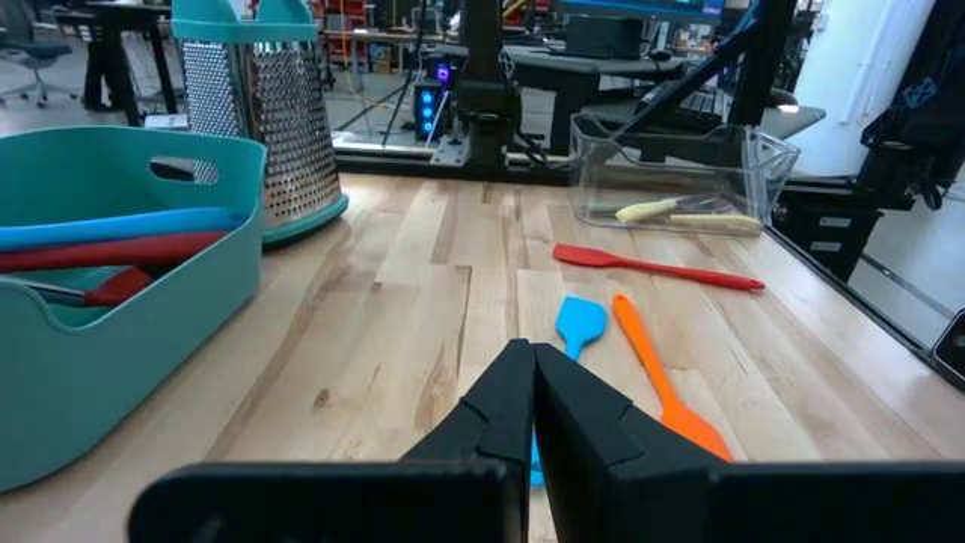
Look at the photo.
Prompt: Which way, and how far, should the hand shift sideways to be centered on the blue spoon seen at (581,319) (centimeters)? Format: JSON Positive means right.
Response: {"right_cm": 6.4}

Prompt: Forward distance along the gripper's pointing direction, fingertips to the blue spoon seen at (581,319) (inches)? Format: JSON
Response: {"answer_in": 10.2}

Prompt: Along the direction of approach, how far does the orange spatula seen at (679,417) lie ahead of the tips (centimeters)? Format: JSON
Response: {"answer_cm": 15.5}

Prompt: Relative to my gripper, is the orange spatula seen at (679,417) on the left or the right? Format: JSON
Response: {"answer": "right"}

